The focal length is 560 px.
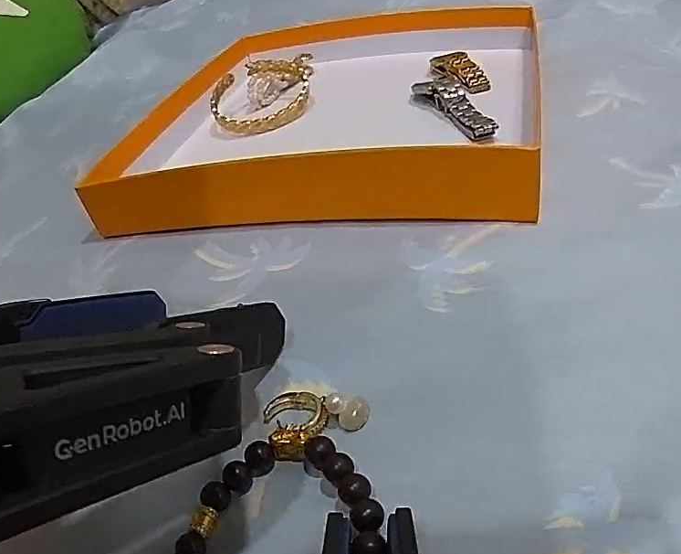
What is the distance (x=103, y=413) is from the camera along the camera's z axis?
0.083 metres

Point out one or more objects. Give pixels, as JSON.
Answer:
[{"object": "dark beaded bracelet", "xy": [367, 553]}]

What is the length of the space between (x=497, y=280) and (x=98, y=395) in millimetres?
136

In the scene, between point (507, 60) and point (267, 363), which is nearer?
point (267, 363)

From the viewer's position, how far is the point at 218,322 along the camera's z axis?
142 millimetres

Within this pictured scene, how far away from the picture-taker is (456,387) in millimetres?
153

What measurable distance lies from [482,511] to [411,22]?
327 millimetres

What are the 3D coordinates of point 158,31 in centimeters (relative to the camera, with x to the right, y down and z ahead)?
(-19.5, -27.3, 55.3)

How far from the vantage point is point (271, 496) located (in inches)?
5.49

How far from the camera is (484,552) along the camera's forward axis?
11.4 cm

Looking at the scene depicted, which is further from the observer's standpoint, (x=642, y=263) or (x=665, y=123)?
(x=665, y=123)

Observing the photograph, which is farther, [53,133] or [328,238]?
[53,133]

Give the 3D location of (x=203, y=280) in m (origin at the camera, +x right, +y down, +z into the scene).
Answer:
(-0.054, 0.000, 0.220)

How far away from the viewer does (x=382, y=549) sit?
0.377 feet

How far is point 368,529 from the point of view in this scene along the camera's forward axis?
0.120m

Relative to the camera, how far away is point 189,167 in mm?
226

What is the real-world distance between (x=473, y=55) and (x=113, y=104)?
0.999 feet

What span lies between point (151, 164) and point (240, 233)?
102 millimetres
